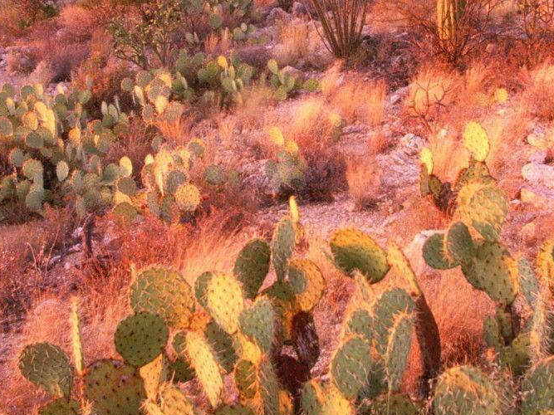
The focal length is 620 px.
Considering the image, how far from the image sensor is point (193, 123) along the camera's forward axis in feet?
23.7

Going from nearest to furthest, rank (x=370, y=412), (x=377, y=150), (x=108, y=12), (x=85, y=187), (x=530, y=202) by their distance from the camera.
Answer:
(x=370, y=412)
(x=530, y=202)
(x=85, y=187)
(x=377, y=150)
(x=108, y=12)

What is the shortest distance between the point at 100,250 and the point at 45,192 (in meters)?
1.25

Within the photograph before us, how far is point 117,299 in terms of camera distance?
11.6 feet

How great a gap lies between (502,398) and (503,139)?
13.1ft

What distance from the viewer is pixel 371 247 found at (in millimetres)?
2378

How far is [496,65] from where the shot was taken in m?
7.34

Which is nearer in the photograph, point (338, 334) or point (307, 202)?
point (338, 334)

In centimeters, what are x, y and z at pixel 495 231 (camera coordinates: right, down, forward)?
(80, 8, 232)

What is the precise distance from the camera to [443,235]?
2.45 meters

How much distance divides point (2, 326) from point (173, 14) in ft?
21.5

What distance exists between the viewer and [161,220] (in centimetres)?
453

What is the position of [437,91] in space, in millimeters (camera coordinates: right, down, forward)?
(1844, -1346, 7023)

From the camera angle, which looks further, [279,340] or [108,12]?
[108,12]

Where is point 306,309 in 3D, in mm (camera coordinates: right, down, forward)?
(105, 345, 2277)

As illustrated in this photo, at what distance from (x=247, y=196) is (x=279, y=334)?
2.81 metres

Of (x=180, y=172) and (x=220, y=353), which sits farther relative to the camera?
(x=180, y=172)

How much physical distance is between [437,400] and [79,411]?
120cm

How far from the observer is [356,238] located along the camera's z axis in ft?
7.84

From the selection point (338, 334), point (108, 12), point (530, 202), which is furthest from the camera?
point (108, 12)

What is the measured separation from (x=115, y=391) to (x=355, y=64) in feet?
24.0

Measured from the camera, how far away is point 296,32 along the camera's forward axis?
982cm

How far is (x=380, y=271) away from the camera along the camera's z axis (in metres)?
2.35
